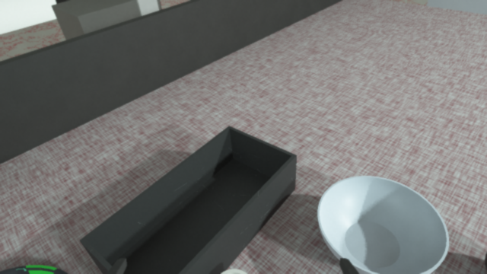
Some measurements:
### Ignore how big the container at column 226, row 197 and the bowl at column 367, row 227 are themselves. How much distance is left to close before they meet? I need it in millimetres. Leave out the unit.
53

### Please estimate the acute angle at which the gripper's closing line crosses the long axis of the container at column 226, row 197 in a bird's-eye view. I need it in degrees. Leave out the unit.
50

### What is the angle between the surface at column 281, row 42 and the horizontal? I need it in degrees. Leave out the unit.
0

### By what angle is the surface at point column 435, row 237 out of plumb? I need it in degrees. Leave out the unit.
26

